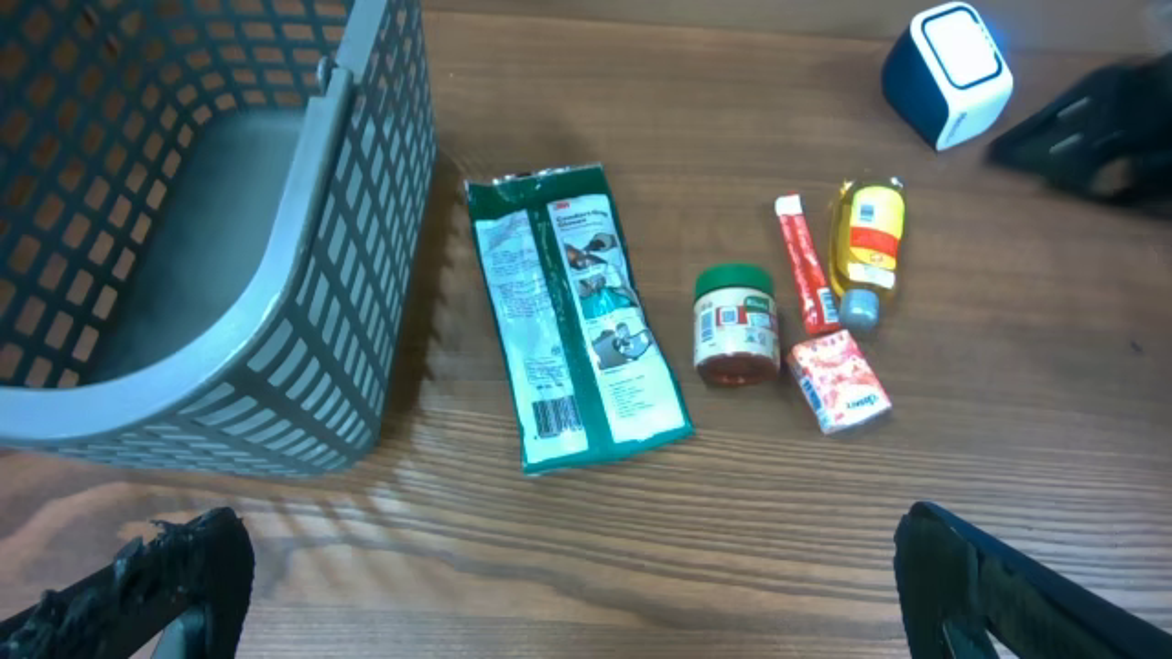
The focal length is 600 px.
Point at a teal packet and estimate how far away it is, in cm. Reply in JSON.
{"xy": [592, 381], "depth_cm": 48.8}
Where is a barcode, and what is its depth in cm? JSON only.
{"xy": [555, 412], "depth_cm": 47.4}
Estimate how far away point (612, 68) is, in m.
0.68
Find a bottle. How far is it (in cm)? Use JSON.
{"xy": [868, 209], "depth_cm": 54.0}
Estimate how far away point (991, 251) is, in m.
0.58
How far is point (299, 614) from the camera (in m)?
0.42
